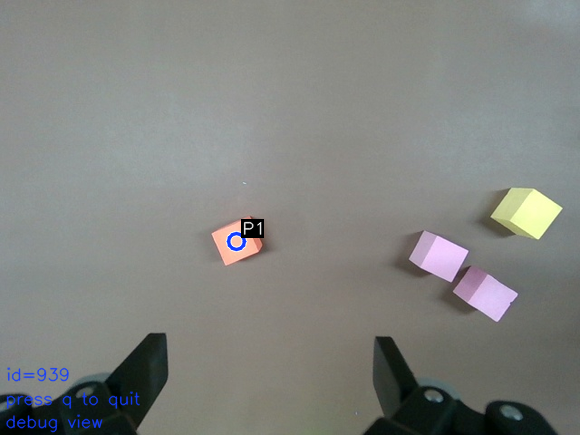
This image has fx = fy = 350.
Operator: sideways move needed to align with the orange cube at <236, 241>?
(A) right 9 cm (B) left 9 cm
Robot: (B) left 9 cm
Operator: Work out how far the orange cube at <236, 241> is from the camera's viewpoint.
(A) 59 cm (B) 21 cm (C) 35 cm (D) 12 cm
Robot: (A) 59 cm
